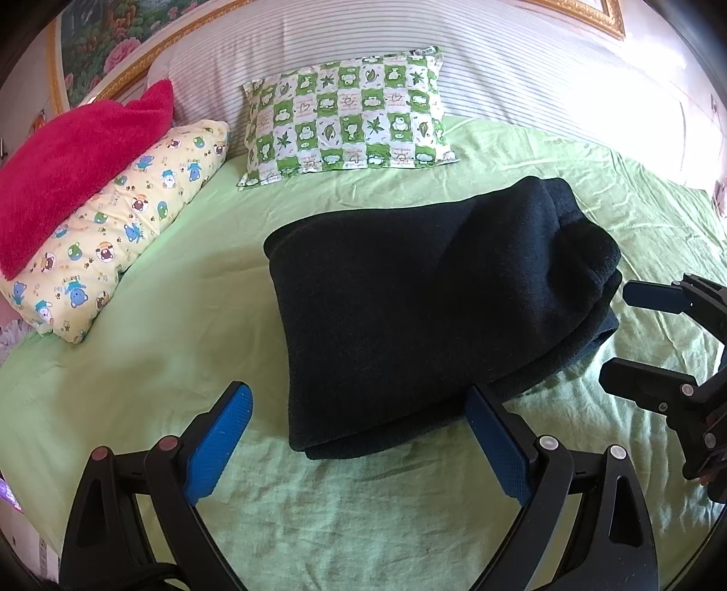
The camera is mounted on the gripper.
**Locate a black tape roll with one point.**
I can't answer that: there isn't a black tape roll in the photo.

